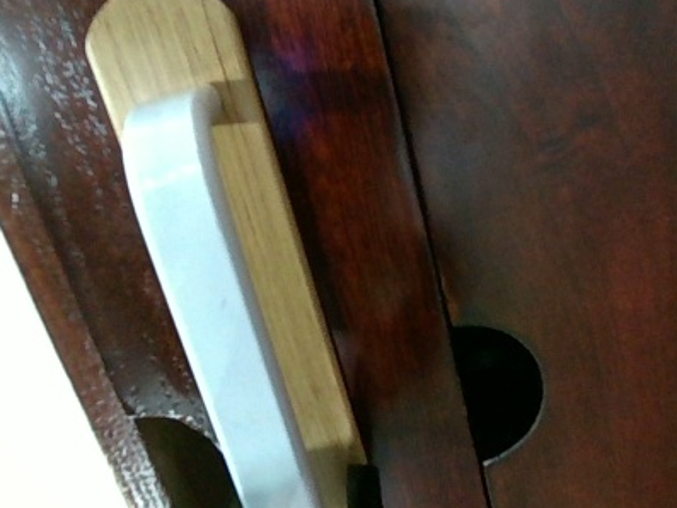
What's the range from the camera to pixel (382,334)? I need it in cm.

16.5 centimetres

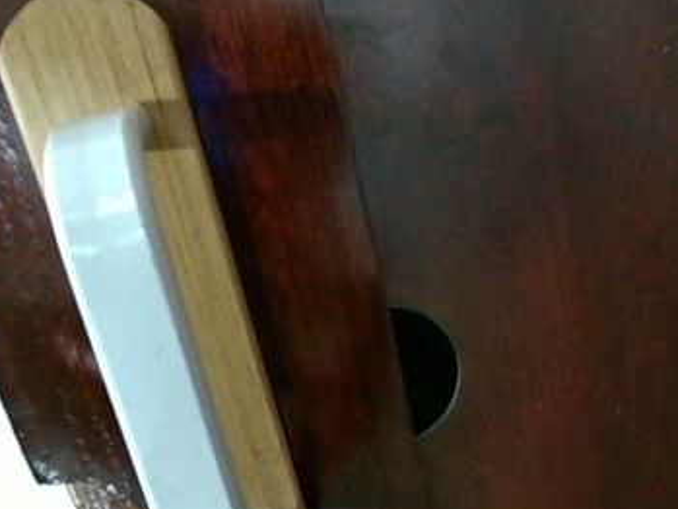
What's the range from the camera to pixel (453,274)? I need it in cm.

20.3 centimetres

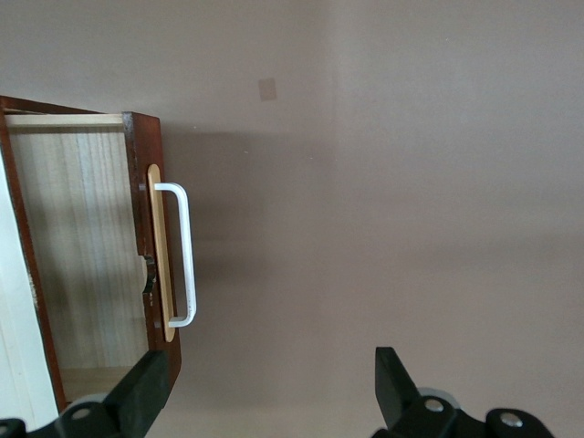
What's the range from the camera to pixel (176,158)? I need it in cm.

52.6 centimetres

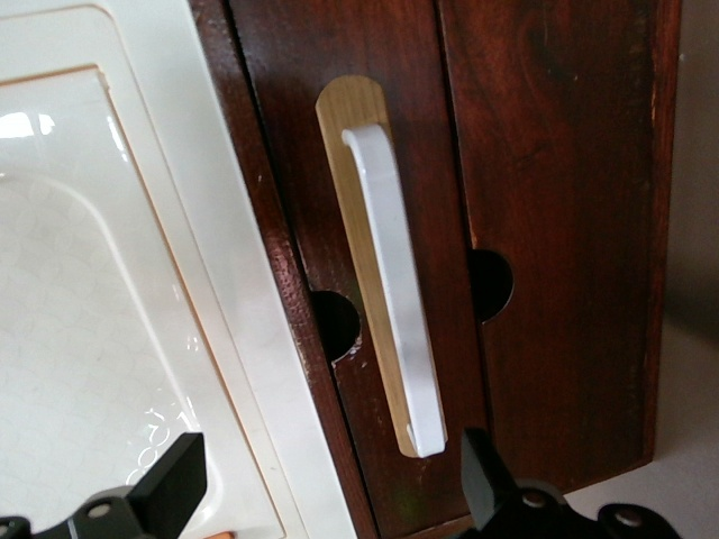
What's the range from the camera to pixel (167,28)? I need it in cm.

16.3 centimetres

